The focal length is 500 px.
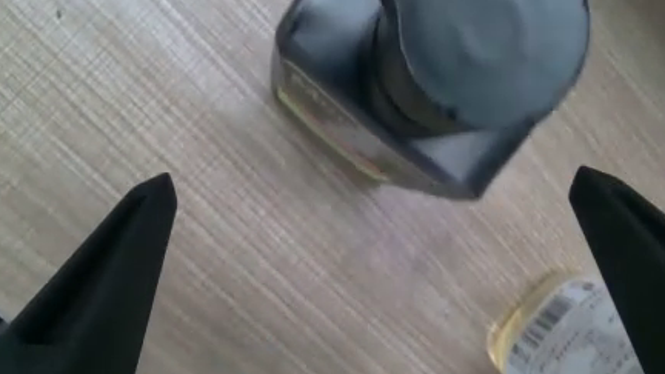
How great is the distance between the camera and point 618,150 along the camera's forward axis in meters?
0.23

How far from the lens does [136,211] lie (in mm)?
101

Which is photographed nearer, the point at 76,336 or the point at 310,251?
the point at 76,336

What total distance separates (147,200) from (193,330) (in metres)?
0.12

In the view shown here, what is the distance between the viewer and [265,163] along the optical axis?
207mm

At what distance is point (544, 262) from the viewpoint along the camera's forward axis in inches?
9.00

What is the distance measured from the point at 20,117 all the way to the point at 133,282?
5.35 inches

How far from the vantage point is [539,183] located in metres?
0.23

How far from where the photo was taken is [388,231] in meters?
0.22

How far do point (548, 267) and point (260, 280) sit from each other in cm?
13.0

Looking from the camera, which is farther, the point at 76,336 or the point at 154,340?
the point at 154,340

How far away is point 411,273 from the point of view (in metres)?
0.22

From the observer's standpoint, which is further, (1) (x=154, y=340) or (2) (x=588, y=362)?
(1) (x=154, y=340)

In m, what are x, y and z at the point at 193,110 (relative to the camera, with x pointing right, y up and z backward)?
(-0.055, 0.030, -0.202)

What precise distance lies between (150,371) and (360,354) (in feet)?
0.29

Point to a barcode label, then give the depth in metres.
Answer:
(579, 362), 0.175 metres

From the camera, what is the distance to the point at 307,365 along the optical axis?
8.40 inches

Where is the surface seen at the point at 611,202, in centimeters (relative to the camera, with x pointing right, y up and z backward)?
(5.8, -0.3, -10.4)
